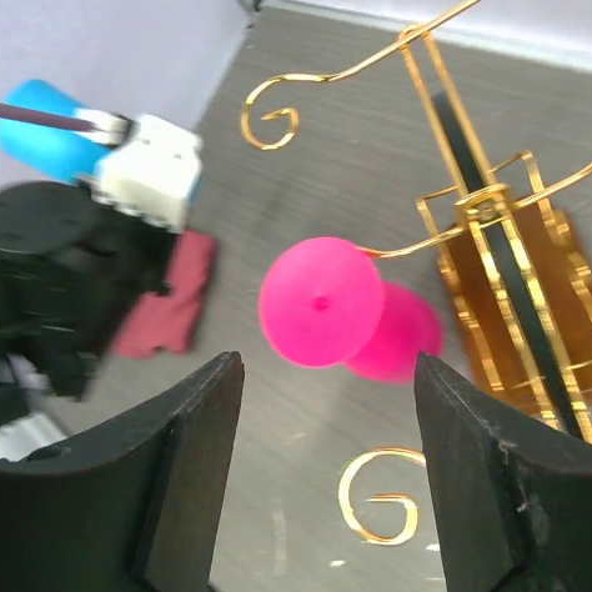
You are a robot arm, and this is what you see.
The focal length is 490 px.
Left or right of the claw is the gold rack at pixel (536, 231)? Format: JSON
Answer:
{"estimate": "right"}
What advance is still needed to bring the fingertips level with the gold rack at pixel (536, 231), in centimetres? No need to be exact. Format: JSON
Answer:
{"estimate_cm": 29}
